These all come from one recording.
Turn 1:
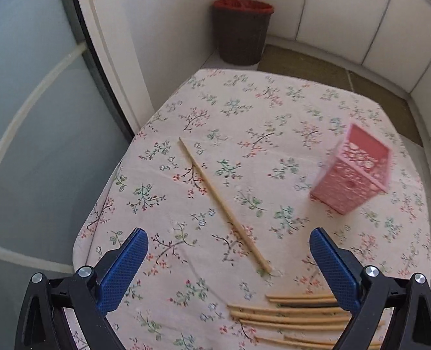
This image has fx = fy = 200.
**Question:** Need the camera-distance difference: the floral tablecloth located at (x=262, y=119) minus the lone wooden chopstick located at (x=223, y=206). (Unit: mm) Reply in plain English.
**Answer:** The extra depth of the floral tablecloth located at (x=262, y=119) over the lone wooden chopstick located at (x=223, y=206) is 70 millimeters.

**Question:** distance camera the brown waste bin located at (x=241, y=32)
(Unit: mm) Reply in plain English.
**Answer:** In this image, the depth of the brown waste bin located at (x=241, y=32) is roughly 677 millimeters.

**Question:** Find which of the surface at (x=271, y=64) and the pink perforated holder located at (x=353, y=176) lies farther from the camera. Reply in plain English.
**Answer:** Ranking the surface at (x=271, y=64) and the pink perforated holder located at (x=353, y=176) by depth, the farther comes out as the surface at (x=271, y=64).

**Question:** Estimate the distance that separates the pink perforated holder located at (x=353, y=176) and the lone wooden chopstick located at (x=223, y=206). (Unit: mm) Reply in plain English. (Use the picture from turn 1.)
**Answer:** A string stretched from the pink perforated holder located at (x=353, y=176) to the lone wooden chopstick located at (x=223, y=206) would measure 173 millimeters.

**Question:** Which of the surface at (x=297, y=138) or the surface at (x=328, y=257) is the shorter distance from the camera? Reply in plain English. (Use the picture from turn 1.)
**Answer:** Between the surface at (x=297, y=138) and the surface at (x=328, y=257), the one that comes first in depth is the surface at (x=328, y=257).

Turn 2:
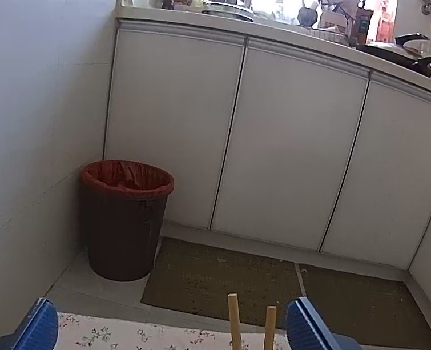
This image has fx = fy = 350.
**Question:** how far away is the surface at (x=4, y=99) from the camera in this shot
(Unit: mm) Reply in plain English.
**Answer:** Measured from the camera, the surface at (x=4, y=99) is 538 millimeters away.

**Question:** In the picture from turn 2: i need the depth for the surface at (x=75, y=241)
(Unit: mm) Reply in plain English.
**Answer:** In camera coordinates, the surface at (x=75, y=241) has a depth of 1012 millimeters.

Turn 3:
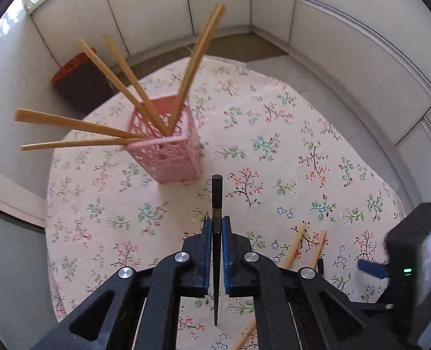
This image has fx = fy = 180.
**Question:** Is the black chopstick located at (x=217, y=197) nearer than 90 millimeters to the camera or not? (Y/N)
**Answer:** N

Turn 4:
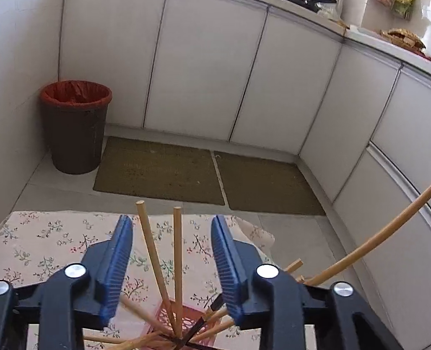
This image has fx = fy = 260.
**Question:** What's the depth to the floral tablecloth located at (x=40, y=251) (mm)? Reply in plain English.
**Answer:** The estimated depth of the floral tablecloth located at (x=40, y=251) from the camera is 347 millimeters.

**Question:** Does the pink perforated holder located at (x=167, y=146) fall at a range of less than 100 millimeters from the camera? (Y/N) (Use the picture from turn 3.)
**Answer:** N

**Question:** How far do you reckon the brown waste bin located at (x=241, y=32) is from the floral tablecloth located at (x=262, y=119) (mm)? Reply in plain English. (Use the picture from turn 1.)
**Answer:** The distance from the brown waste bin located at (x=241, y=32) to the floral tablecloth located at (x=262, y=119) is 604 millimeters.

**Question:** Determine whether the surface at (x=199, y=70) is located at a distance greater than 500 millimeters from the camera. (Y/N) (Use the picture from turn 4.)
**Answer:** Y

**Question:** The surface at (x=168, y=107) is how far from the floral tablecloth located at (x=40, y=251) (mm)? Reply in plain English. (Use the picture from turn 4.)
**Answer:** The floral tablecloth located at (x=40, y=251) and the surface at (x=168, y=107) are 845 millimeters apart.

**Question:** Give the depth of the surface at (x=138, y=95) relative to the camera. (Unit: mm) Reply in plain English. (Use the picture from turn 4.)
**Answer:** The surface at (x=138, y=95) sits 1012 millimeters from the camera.

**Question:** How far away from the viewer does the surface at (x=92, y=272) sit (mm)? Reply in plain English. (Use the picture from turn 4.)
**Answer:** In camera coordinates, the surface at (x=92, y=272) has a depth of 77 millimeters.

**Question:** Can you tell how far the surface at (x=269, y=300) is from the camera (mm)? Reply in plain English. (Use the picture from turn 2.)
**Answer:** The camera sees the surface at (x=269, y=300) at a depth of 1035 millimeters.

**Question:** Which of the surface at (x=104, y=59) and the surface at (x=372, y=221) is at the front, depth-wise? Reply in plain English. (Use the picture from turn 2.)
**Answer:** Comparing the surface at (x=104, y=59) and the surface at (x=372, y=221), the smaller distance from the camera belongs to the surface at (x=104, y=59).

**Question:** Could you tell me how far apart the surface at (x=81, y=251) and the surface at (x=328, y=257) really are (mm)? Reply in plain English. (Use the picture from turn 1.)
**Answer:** distance from the surface at (x=81, y=251) to the surface at (x=328, y=257) is roughly 299 millimeters

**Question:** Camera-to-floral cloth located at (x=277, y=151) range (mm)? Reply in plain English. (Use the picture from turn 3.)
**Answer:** The estimated depth of the floral cloth located at (x=277, y=151) from the camera is 283 millimeters.

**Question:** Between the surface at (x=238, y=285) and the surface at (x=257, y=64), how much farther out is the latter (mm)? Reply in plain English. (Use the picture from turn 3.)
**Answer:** Along the depth axis, the surface at (x=257, y=64) lies beyond the surface at (x=238, y=285) by 777 millimeters.

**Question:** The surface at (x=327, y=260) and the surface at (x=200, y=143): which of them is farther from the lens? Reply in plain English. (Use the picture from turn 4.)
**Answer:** Comparing how far the surface at (x=327, y=260) and the surface at (x=200, y=143) are from the camera, the farther is the surface at (x=200, y=143).

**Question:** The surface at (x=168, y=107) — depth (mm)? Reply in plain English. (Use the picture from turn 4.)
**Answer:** The range from the camera to the surface at (x=168, y=107) is 1073 millimeters.

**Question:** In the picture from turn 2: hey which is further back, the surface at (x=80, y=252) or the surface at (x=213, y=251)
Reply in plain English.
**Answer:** Of the two, the surface at (x=80, y=252) and the surface at (x=213, y=251), the farther is the surface at (x=213, y=251).

